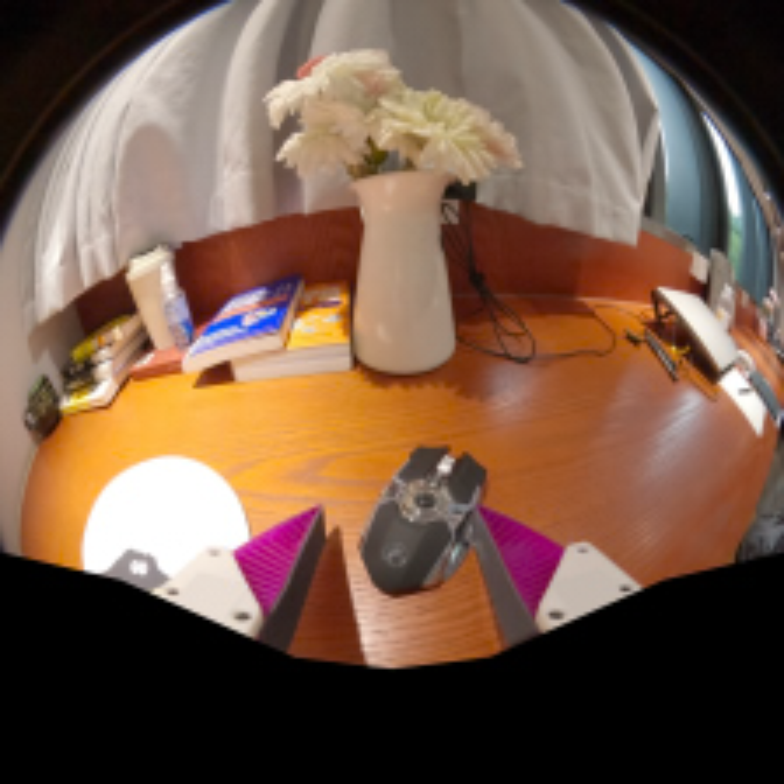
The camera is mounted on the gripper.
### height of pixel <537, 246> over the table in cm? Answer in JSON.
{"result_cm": 10.6}

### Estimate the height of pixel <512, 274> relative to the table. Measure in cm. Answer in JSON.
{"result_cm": 4.6}

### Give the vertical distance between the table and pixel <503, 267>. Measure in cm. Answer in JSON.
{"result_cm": 5.8}

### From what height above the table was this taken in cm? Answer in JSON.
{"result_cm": 20.7}

